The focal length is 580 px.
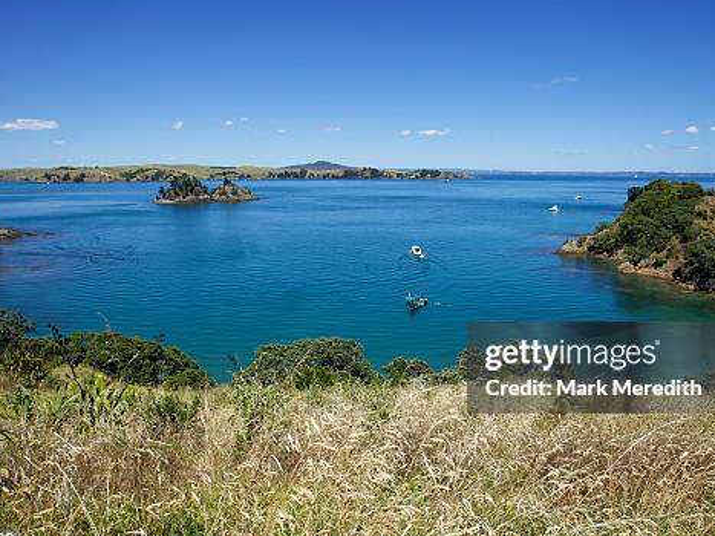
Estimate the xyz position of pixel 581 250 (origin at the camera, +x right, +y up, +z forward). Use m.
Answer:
(27.20, 2.13, 69.32)

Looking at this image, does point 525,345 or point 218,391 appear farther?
point 218,391

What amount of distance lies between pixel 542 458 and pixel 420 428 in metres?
1.09

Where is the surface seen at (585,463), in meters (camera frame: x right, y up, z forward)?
(1.91, -1.64, 4.76)

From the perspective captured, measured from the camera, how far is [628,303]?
46207 millimetres

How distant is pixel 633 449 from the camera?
472 centimetres

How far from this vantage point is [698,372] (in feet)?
23.0

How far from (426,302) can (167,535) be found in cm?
4217

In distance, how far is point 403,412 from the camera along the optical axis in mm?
5508

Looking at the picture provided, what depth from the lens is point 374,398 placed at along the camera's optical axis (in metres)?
6.80

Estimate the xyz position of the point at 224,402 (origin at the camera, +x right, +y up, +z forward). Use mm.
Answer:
(-1711, -1729, 7536)

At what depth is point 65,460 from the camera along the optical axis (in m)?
4.43

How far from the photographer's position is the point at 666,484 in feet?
14.3

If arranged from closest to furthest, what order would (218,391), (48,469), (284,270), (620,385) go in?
(48,469), (620,385), (218,391), (284,270)

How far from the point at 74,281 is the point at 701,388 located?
56.6 m

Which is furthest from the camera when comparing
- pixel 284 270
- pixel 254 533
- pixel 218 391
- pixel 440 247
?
pixel 440 247

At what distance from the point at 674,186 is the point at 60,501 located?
82.8 meters

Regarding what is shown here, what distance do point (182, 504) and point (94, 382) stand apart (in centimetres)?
305

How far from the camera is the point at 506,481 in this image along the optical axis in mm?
4392

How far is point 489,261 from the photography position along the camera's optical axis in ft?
211

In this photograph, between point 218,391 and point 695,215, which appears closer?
point 218,391

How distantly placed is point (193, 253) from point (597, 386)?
6928cm

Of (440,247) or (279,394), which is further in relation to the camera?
(440,247)
